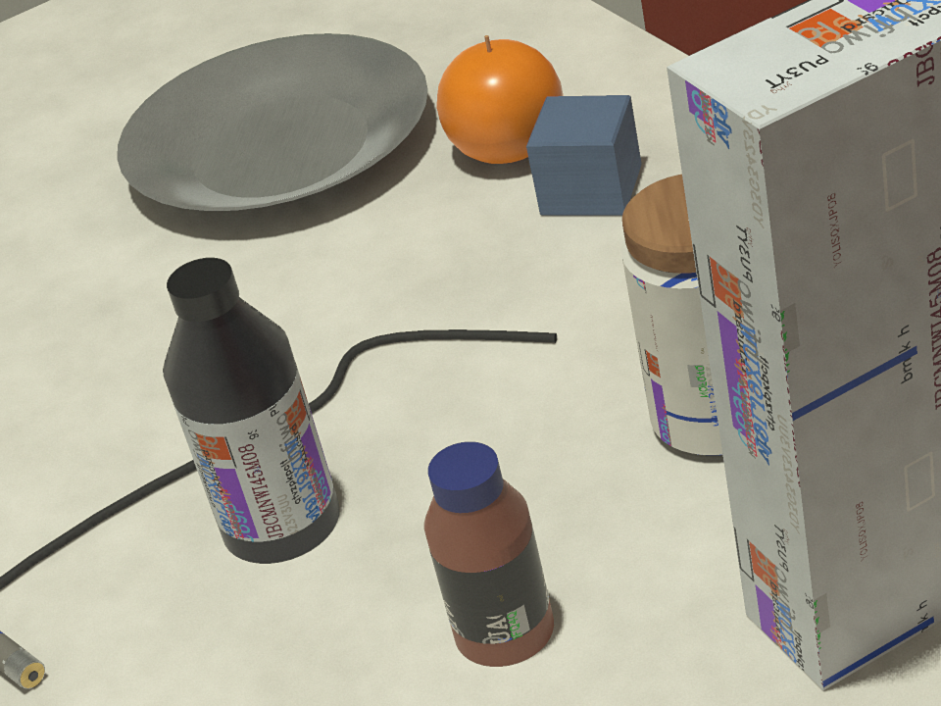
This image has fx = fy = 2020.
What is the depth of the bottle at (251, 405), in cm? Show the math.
Real size ≈ 5.8 cm
Edge pixels: (182, 429), (303, 389)
Apparent size = sqrt((303 - 182)^2 + (429 - 389)^2) = 127 px
Distance from the camera = focal length * real size / apparent size = 2020 * 5.8 / 127 = 92.3 cm
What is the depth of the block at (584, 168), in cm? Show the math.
Real size ≈ 6.7 cm
Edge pixels: (584, 96), (584, 215)
Apparent size = 215 - 96 = 119 px
Distance from the camera = focal length * real size / apparent size = 2020 * 6.7 / 119 = 113.7 cm
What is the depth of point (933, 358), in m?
0.775
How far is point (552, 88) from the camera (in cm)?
116.9
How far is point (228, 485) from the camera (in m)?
0.940
